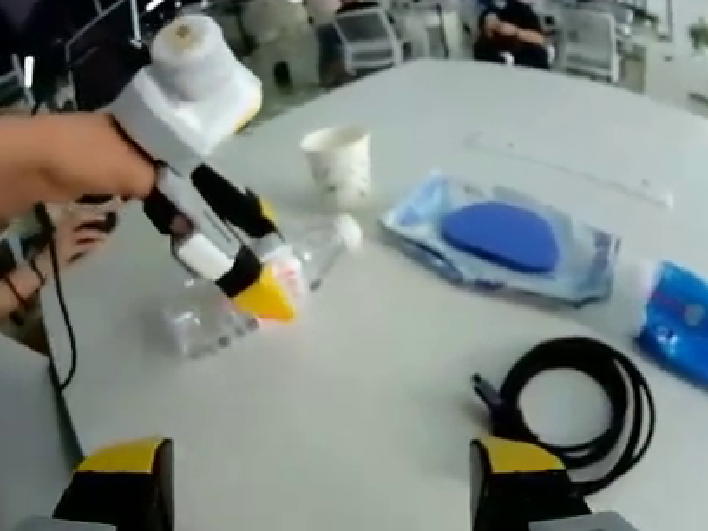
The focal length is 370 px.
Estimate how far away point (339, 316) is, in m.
0.28
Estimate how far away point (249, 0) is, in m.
3.51
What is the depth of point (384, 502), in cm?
17.3
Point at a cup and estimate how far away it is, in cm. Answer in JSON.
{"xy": [337, 151], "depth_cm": 33.4}
